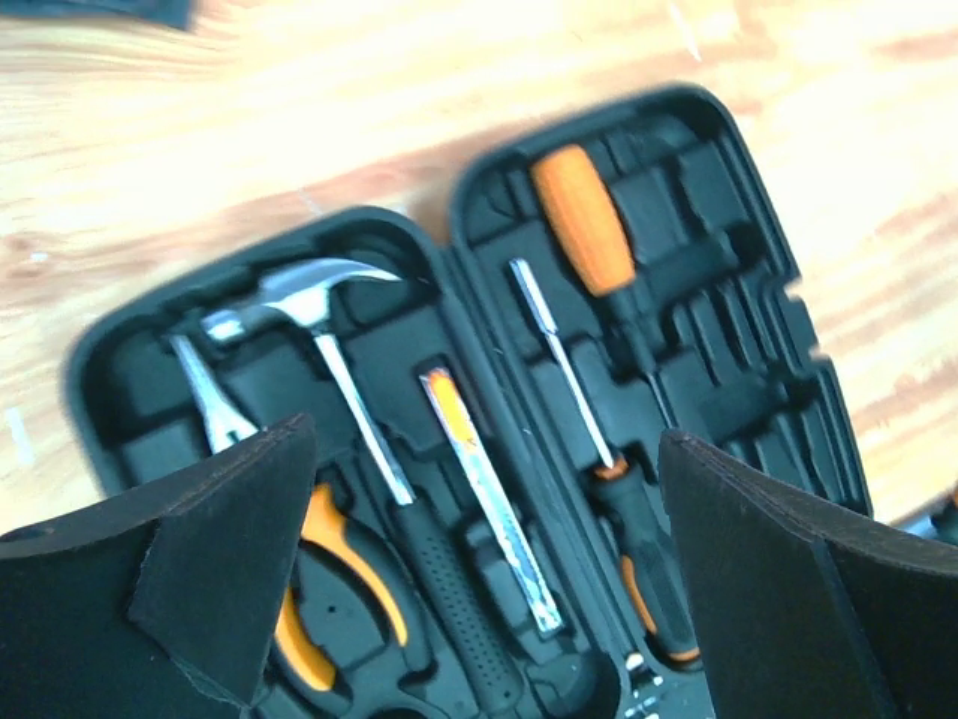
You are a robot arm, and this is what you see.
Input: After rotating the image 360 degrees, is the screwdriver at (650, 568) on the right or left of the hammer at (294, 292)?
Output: Right
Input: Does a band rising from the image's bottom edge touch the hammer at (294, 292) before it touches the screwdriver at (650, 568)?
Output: No
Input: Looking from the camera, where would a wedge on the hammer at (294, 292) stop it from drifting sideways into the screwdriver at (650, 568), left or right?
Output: Right
